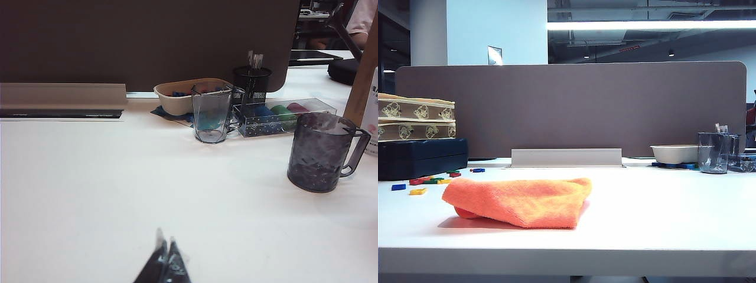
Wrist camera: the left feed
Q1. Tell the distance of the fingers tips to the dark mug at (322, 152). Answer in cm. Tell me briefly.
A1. That's about 33.1 cm.

